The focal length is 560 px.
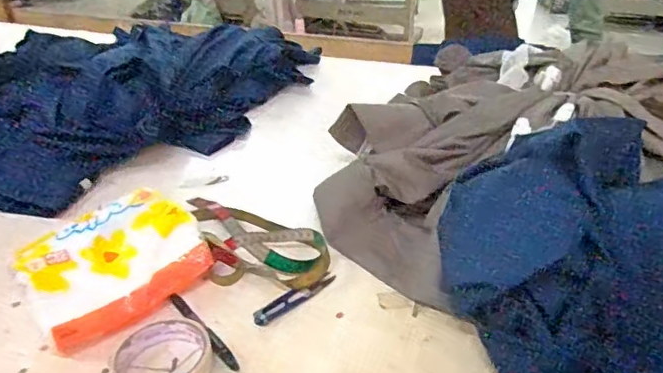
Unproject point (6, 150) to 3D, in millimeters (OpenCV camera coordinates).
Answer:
(-478, -53, 841)

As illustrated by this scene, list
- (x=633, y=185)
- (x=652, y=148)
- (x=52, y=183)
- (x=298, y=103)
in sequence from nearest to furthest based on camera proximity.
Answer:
(x=633, y=185) < (x=652, y=148) < (x=52, y=183) < (x=298, y=103)

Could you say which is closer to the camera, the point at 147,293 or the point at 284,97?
the point at 147,293

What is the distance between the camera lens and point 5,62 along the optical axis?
88.4 centimetres

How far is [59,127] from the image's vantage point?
86.0 centimetres

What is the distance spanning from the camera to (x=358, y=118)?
0.775m

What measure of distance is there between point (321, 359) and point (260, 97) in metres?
0.639

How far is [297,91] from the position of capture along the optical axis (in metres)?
1.139

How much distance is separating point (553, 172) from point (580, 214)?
0.164 feet

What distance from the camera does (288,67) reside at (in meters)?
1.206

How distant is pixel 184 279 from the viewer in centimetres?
61.7

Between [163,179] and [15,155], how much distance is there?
0.734 feet

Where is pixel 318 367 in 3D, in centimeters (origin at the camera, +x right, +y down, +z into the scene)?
(-1.2, 17.2, 54.7)

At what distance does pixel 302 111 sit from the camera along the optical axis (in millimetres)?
1068

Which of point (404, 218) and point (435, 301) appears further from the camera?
point (404, 218)

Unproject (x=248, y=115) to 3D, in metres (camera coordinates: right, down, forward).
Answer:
(-0.149, -0.128, 1.014)

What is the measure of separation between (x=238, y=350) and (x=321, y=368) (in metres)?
0.083

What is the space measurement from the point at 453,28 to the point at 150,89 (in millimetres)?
1144

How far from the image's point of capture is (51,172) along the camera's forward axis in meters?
0.858

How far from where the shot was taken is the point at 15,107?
0.848m

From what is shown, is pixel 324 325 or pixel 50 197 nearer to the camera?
pixel 324 325

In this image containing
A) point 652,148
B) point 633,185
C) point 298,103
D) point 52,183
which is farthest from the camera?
point 298,103

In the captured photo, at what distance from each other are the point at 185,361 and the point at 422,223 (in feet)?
1.034
